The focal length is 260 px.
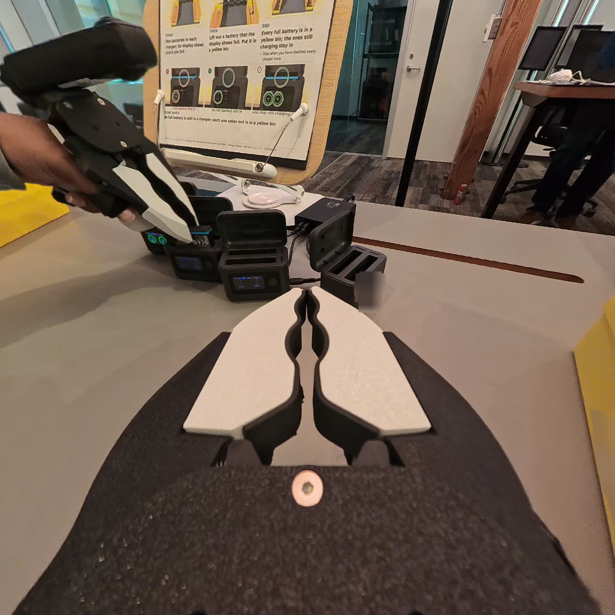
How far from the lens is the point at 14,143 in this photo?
0.219 metres

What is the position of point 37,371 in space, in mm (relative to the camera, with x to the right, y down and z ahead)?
(-250, 59, 240)

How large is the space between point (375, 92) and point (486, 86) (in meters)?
3.324

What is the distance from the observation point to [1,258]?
384 millimetres

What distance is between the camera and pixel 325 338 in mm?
93

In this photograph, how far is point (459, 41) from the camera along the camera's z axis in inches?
102.31

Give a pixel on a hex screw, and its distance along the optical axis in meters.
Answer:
(307, 488), 0.052 meters

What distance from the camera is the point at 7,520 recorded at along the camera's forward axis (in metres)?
0.159

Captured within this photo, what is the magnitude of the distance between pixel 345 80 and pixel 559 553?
587.6 centimetres

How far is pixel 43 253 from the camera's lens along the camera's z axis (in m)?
0.395

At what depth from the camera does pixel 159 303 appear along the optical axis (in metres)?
0.308

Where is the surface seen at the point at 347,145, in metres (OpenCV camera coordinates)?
(0.614, -2.513, 4.005)

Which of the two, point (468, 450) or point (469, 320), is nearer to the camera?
point (468, 450)

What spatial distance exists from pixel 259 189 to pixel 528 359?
55.9 centimetres

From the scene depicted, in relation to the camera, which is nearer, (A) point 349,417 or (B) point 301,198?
(A) point 349,417

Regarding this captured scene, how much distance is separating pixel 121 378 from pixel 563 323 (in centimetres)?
44.9

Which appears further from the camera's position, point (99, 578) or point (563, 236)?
point (563, 236)

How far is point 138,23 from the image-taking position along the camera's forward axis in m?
3.701
